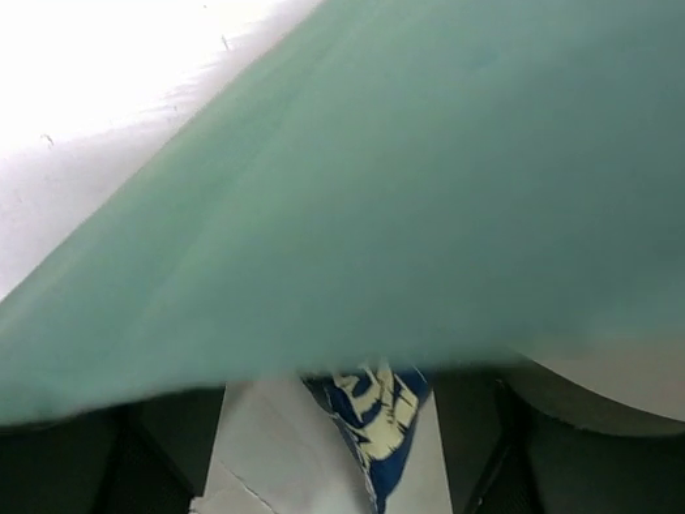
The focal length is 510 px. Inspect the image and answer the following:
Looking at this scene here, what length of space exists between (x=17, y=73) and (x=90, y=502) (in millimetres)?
199

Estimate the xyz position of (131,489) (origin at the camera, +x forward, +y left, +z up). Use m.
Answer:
(0.088, 0.037, -0.040)

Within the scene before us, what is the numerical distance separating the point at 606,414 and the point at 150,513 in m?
0.082

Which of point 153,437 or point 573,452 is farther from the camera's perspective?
point 153,437

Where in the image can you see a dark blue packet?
(375, 419)

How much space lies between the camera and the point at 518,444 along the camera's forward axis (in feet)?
0.200

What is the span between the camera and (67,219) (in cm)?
22.9

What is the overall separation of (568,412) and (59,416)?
7.4 centimetres

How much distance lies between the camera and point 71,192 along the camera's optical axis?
226 millimetres

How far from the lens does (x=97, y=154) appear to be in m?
0.227

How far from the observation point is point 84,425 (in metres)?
0.075

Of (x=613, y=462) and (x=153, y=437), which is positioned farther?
(x=153, y=437)

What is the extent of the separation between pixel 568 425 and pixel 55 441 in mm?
66

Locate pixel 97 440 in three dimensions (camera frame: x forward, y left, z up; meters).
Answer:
(0.078, 0.037, -0.028)

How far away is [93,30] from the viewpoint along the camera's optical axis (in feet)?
0.709

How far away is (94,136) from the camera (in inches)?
8.87

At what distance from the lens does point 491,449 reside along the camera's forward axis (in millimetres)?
74

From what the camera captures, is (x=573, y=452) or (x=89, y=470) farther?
(x=89, y=470)
